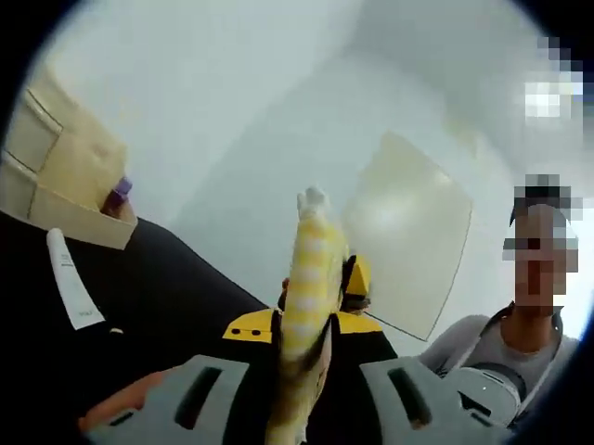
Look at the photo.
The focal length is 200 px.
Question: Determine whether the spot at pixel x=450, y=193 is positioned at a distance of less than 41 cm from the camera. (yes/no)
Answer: No.

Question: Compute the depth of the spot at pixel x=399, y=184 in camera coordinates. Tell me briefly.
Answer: Estimated at 84.5 cm.

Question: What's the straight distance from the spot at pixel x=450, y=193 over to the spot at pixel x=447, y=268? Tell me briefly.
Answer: Estimated: 41.9 cm.

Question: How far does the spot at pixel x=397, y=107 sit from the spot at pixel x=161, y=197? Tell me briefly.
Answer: Roughly 140.2 cm.

